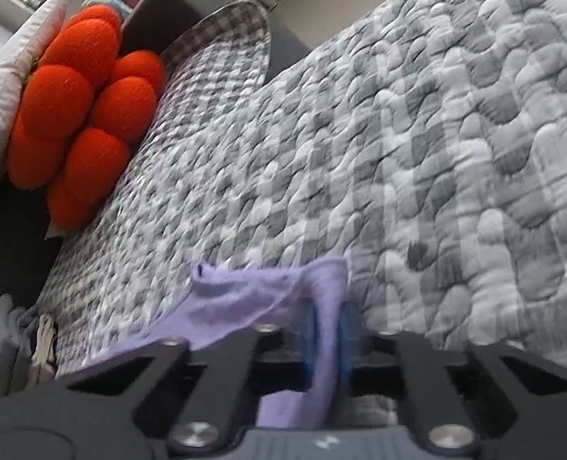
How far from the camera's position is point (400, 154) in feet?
0.645

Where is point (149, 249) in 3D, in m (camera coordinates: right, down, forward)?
(-0.125, 0.018, 0.393)

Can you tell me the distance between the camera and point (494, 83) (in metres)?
0.169

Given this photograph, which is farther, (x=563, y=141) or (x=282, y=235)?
(x=282, y=235)

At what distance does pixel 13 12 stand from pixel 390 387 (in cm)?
171.3

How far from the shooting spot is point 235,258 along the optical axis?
0.272m

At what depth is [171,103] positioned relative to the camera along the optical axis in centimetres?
68.5

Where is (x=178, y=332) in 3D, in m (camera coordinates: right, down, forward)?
(-0.069, 0.067, 0.277)

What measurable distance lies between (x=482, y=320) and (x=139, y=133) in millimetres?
675

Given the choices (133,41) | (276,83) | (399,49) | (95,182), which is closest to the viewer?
(399,49)

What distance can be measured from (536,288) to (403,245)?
0.062 metres

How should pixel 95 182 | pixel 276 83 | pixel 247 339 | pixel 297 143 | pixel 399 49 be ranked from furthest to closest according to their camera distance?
pixel 95 182, pixel 276 83, pixel 297 143, pixel 399 49, pixel 247 339

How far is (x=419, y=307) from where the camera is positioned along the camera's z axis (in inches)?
6.01

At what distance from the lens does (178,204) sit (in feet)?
1.286

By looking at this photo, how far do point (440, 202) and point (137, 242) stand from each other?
328mm

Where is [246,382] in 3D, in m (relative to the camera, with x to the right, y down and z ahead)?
(-0.007, 0.028, 0.076)

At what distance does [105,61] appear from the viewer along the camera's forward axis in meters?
0.671

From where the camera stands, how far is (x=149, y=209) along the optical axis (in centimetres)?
43.3

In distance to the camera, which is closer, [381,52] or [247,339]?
[247,339]

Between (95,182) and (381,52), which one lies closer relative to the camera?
(381,52)

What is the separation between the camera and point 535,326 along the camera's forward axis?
0.115 meters

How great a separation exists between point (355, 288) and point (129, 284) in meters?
0.275

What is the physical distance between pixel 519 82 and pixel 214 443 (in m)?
0.176
